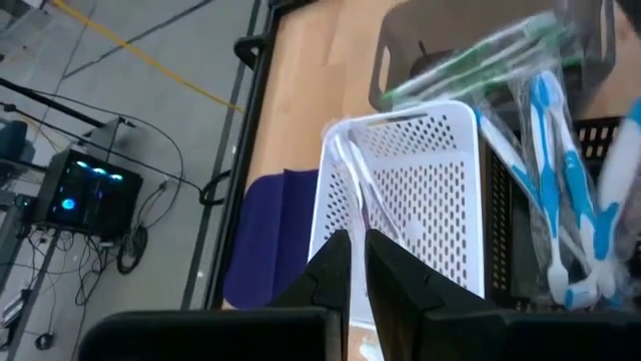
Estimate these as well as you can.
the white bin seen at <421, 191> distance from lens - 35 centimeters.
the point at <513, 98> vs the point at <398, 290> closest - The point at <398, 290>.
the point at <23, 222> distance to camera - 193 centimeters.
